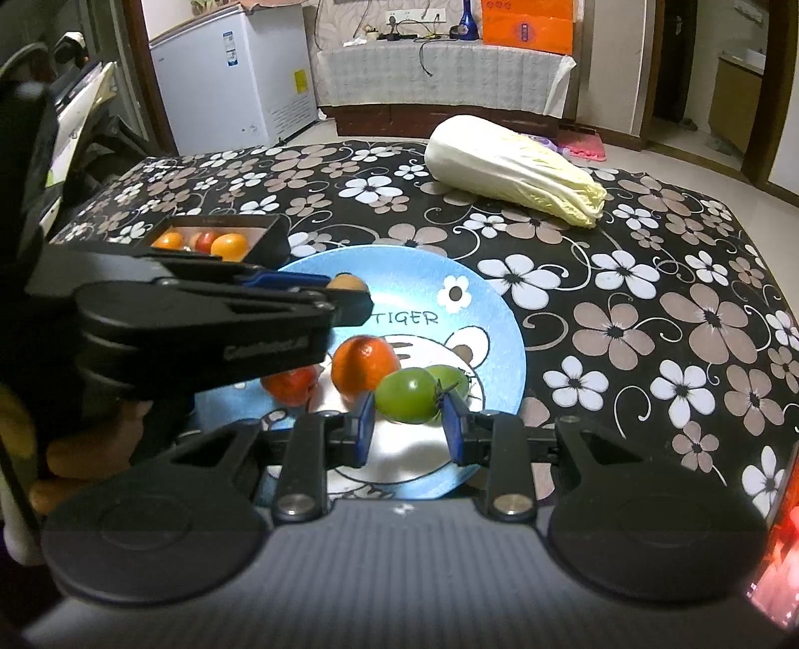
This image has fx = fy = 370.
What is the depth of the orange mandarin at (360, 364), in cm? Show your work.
Physical span ~ 4.0 cm
Edges: (334, 385), (388, 343)
Apparent span = sqrt((388 - 334)**2 + (385 - 343)**2) = 68 px
Depth = focal length * physical span / apparent span = 370 * 4.0 / 68 = 21.8 cm
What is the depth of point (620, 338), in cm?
24.8
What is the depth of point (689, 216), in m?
0.37
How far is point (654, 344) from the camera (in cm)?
24.0
